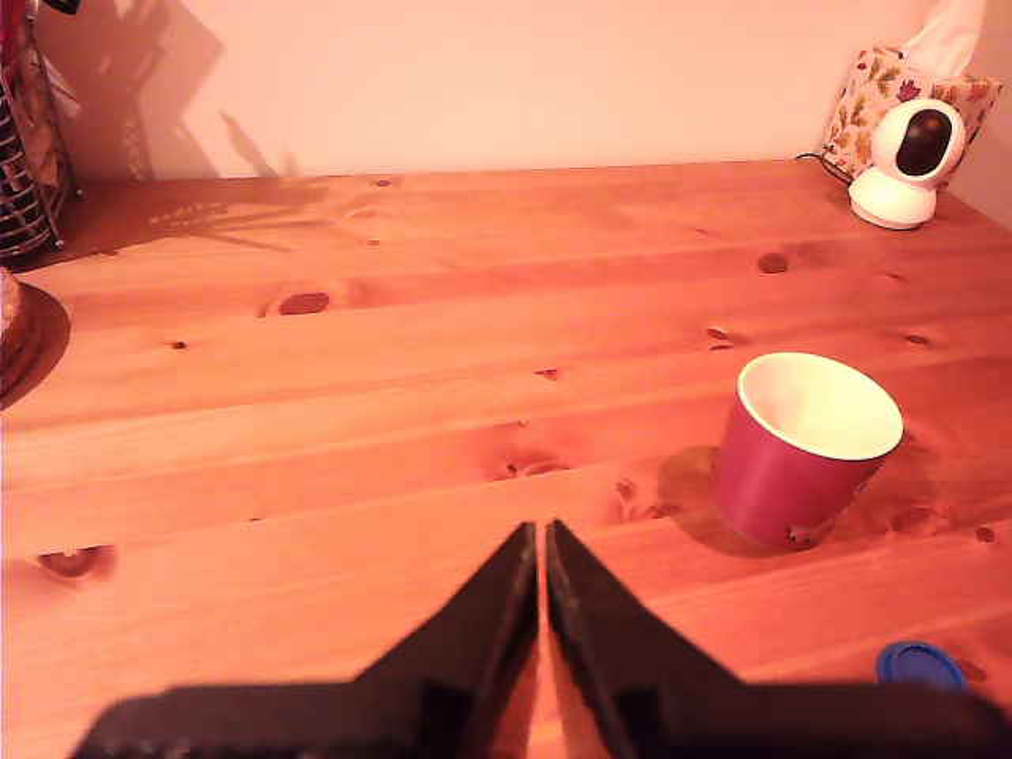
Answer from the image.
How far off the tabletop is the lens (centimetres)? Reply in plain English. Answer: It's 31.6 cm up.
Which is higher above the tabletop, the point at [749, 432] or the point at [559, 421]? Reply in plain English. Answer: The point at [749, 432] is higher.
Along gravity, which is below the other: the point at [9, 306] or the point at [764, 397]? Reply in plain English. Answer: It's the point at [9, 306].
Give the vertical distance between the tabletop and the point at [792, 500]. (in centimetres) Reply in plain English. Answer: It's 5.8 cm up.
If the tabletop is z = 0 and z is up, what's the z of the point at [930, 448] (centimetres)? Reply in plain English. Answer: Its height is 0.0 cm.
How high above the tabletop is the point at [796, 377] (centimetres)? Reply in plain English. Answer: It's 8.1 cm up.
